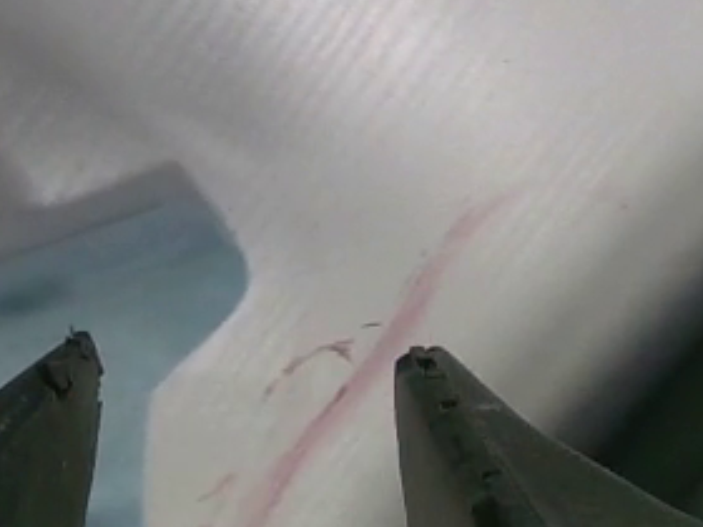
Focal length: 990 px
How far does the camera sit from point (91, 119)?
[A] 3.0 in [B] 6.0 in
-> [B]
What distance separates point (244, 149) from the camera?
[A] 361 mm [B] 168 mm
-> [B]
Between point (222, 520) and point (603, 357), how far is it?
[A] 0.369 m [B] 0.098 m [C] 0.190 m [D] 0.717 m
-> [B]
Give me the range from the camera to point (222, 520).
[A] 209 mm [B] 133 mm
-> [A]
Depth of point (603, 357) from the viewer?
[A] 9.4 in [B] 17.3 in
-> [A]
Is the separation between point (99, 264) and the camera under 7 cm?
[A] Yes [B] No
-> [B]
